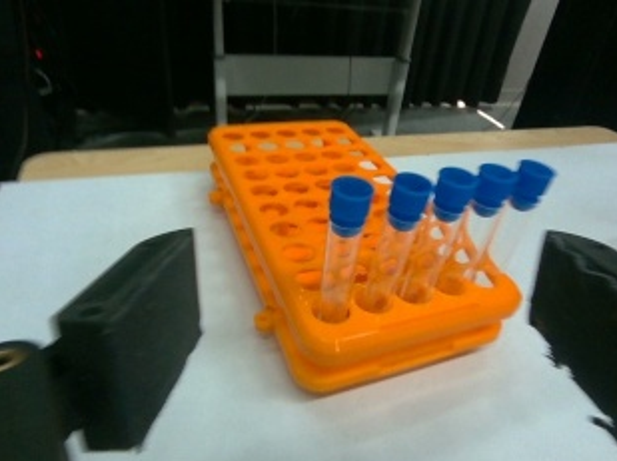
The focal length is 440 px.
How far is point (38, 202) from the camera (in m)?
0.331
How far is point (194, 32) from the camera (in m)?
1.906
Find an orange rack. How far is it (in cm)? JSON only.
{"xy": [280, 160], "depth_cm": 32.7}
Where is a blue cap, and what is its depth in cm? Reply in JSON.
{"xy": [350, 200], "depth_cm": 16.1}
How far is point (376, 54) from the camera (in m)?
2.183
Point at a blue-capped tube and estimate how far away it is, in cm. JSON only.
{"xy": [412, 186], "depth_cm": 16.8}
